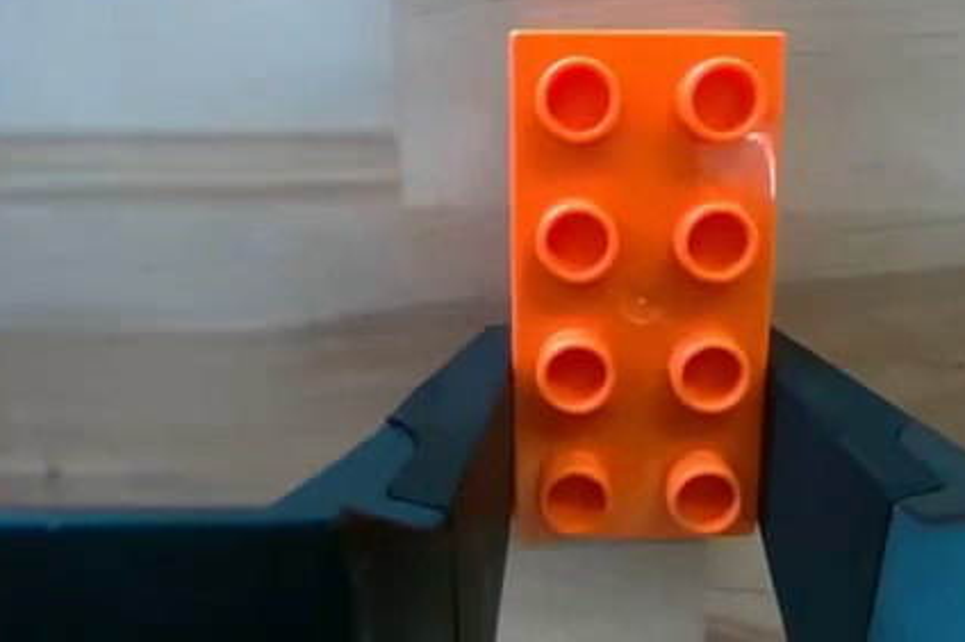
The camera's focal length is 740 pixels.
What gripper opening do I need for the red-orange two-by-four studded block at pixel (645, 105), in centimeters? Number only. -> 2.9
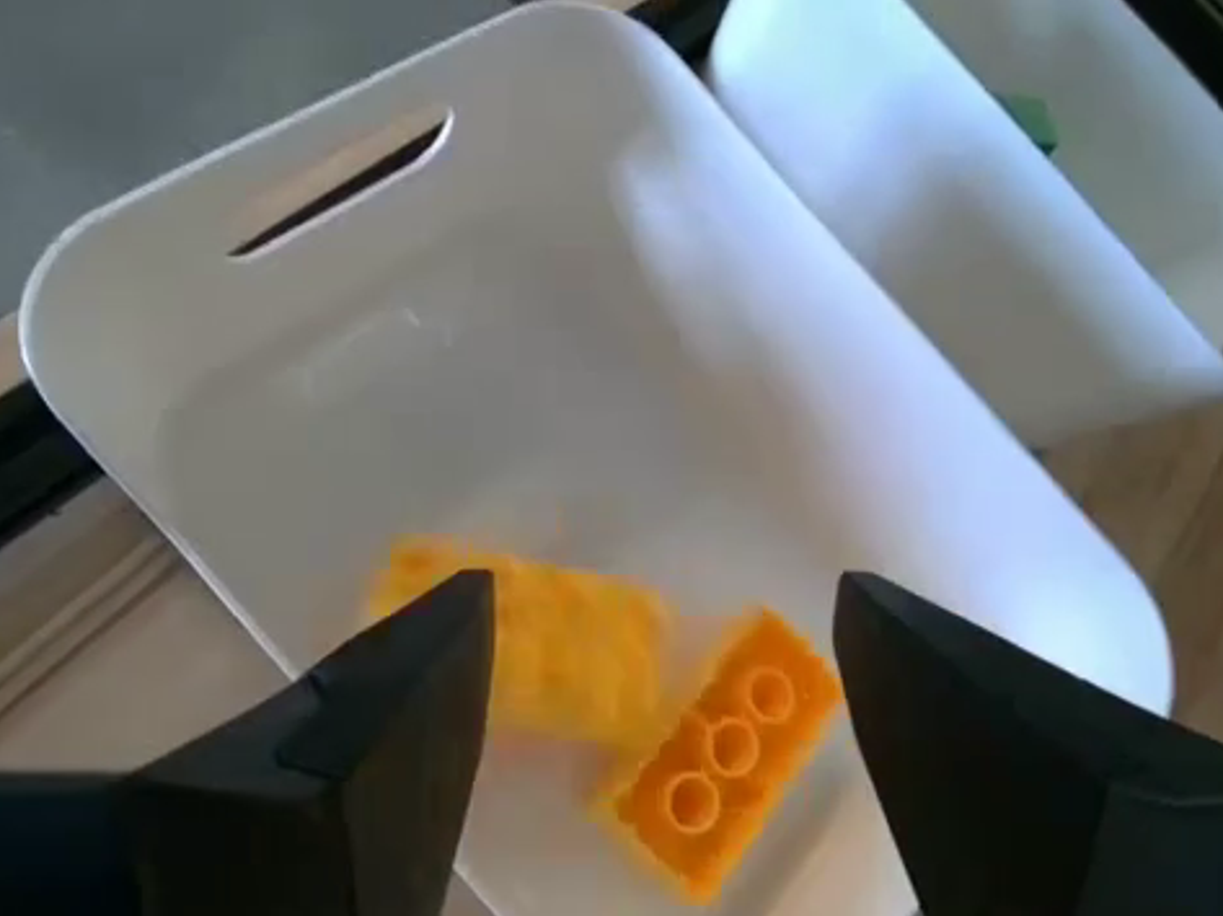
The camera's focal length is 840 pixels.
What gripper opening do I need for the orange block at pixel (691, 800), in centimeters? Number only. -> 2.9
